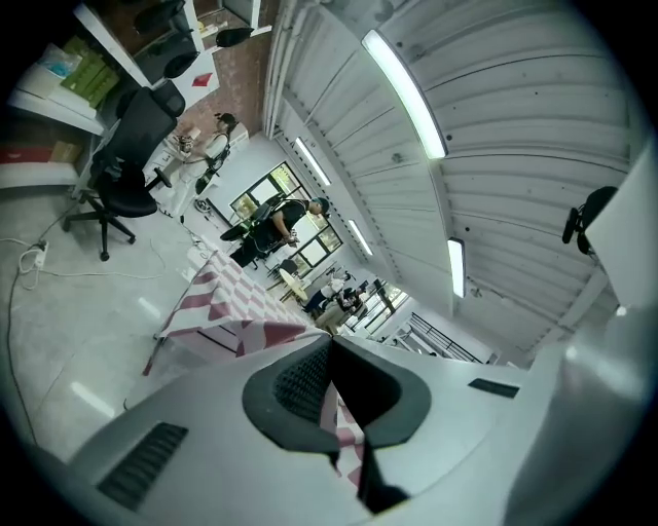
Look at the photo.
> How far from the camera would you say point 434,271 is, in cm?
342.4 cm
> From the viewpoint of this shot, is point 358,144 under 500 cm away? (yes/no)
yes
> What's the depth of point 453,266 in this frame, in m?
2.136 m
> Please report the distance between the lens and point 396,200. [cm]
289.7 cm
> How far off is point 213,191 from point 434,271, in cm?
696.2 cm
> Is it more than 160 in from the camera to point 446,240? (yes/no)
no
